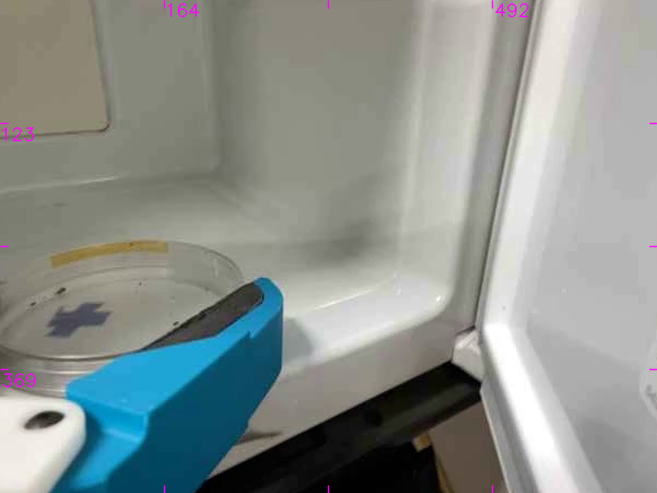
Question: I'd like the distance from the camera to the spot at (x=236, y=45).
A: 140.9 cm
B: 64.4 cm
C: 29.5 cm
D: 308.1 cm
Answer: C

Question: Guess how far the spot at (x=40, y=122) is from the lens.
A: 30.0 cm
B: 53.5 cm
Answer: A

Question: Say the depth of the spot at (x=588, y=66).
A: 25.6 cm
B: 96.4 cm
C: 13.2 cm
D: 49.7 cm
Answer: C

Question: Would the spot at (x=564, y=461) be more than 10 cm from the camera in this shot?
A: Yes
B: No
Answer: A

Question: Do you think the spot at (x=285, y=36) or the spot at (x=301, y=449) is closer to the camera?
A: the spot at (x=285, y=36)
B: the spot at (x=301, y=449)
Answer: B

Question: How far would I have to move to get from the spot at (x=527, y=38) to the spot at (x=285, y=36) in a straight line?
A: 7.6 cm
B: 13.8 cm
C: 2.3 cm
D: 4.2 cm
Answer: B

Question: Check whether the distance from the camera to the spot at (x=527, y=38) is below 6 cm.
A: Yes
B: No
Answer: B

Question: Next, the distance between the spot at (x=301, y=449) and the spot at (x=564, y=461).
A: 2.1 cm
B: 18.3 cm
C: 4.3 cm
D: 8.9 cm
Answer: D

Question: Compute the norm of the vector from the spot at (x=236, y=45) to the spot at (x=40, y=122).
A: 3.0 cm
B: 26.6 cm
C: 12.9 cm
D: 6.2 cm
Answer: C

